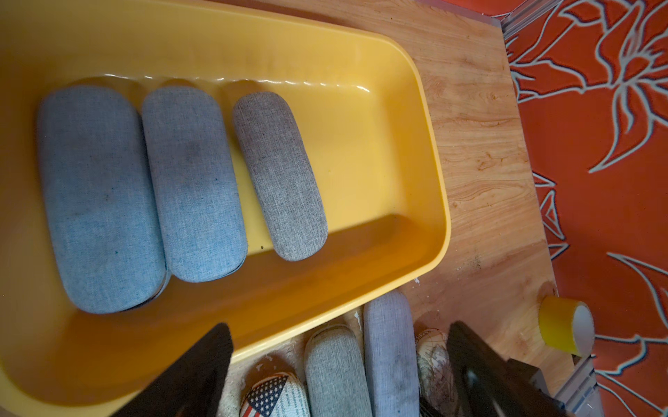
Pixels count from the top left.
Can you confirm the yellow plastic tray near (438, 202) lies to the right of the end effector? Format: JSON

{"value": true}

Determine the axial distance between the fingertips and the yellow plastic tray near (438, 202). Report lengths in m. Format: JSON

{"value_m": 0.18}

